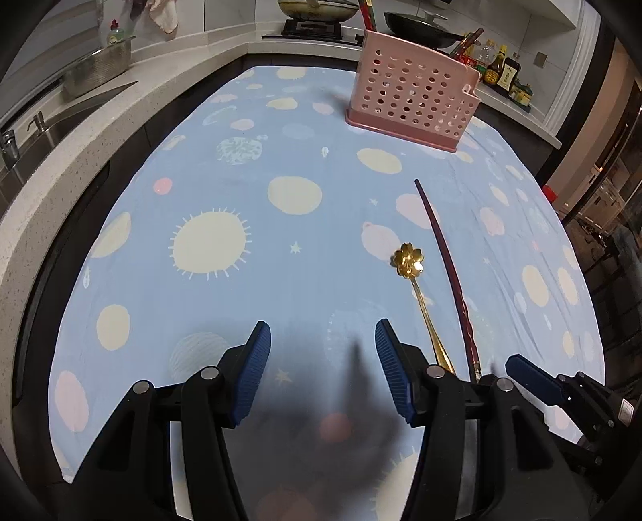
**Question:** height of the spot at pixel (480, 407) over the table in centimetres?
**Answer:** 8.3

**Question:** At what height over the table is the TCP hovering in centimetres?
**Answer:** 2.5

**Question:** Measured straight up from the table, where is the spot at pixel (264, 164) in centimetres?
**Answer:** 0.0

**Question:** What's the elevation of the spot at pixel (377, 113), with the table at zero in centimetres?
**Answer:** 2.4

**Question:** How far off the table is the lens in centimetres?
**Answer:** 15.3

